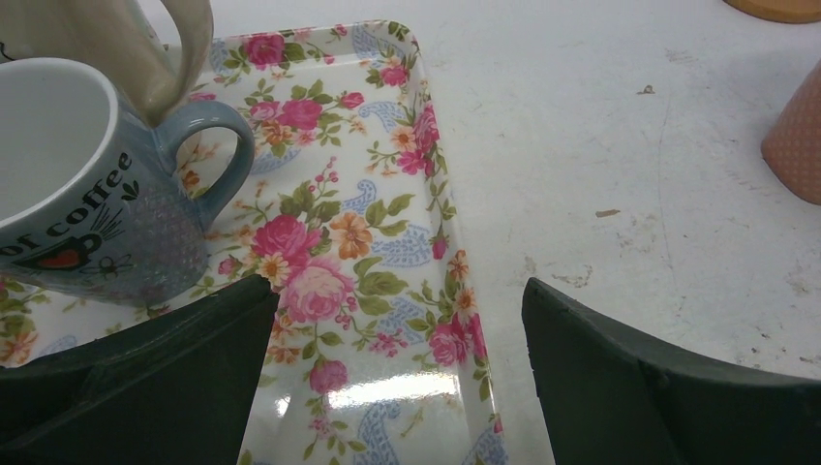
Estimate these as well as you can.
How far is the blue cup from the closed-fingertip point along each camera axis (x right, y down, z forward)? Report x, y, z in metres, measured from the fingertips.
(-0.089, -0.021, -0.021)
